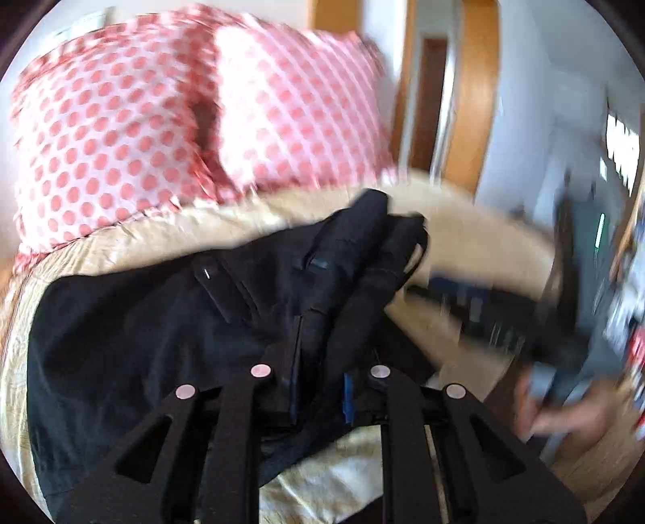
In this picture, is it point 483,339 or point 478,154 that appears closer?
point 483,339

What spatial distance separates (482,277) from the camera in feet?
0.909

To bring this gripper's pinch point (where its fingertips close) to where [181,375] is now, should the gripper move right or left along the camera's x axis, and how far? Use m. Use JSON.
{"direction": "left", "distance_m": 0.087}

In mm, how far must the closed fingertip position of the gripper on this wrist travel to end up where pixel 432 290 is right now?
87

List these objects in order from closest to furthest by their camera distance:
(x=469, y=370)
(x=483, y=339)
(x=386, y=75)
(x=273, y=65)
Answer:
1. (x=483, y=339)
2. (x=469, y=370)
3. (x=273, y=65)
4. (x=386, y=75)

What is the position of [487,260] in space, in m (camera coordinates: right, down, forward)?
(0.250, -0.004, 0.312)

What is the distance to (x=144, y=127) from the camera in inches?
11.39

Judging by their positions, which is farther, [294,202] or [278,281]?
[294,202]

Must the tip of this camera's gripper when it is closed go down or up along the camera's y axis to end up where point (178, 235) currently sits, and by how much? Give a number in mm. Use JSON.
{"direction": "up", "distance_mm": 74}

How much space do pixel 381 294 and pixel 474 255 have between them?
0.863 ft

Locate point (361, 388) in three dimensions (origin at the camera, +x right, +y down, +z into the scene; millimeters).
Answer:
(13, 41, 74)

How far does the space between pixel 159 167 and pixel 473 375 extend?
50.5cm

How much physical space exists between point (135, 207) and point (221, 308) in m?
0.315

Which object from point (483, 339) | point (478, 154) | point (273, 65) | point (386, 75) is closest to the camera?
point (483, 339)

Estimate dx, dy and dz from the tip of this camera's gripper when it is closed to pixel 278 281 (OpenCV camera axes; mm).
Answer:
(-33, -21, 58)

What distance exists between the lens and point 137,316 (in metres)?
0.148

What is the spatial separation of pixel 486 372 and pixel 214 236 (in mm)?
345

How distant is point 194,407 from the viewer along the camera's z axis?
0.058 m

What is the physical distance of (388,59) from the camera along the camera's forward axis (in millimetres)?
577

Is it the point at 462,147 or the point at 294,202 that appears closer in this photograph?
the point at 294,202

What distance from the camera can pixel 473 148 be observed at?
131.1 cm

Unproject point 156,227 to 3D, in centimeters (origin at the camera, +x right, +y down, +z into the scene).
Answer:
(-25.4, -5.5, 31.5)

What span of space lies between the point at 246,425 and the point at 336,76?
1.806 ft

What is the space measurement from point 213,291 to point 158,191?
0.958 ft

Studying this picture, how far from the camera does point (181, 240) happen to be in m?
0.293

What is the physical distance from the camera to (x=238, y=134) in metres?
0.396

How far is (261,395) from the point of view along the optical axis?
70 millimetres
